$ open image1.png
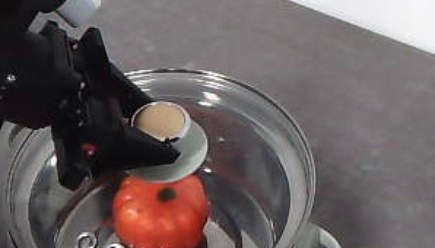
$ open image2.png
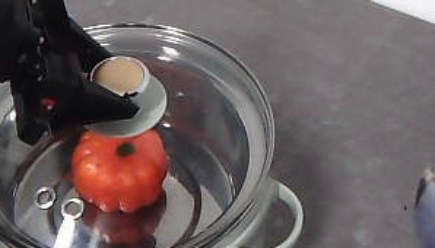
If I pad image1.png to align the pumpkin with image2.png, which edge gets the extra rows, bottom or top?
bottom
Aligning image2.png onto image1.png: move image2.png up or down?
down
